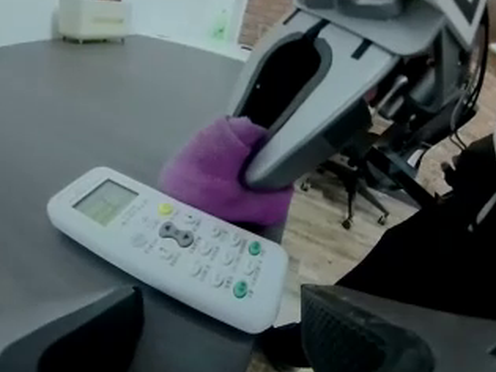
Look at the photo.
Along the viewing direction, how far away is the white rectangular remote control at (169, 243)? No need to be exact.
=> Around 12 cm.
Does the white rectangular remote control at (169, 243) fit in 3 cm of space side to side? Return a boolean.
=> False
